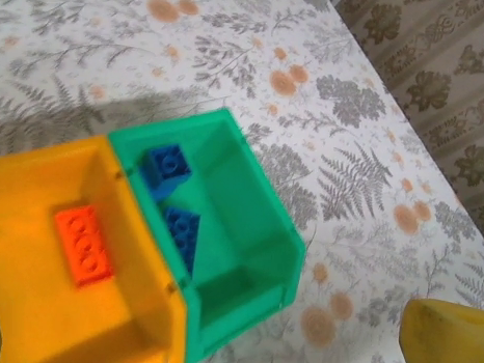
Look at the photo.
Sweeping a ruler's edge top-to-bottom across the picture, which object does it meet first, the blue brick at (165, 169) or the red-orange lego at (85, 250)?
(a) the red-orange lego (b) the blue brick
Answer: b
To keep clear of the red-orange lego at (85, 250), which way should the gripper head, right or left, from the camera's view?
(a) right (b) left
Answer: a
To widen the gap between the red-orange lego at (85, 250) and the blue brick at (165, 169), which way in the picture should the red-orange lego at (85, 250) be slid, left or right?
(a) left (b) right
Answer: a
Which side should I shove the yellow-orange bin at (85, 348) from, left or right, so it slides out of the frame across the closer side edge?
(a) left (b) right
Answer: b
If you convert top-origin pixel y to y-up coordinates using y' = height - y, which has the larger y', the red-orange lego at (85, 250) or the blue brick at (165, 169)?
(a) the red-orange lego (b) the blue brick
Answer: b
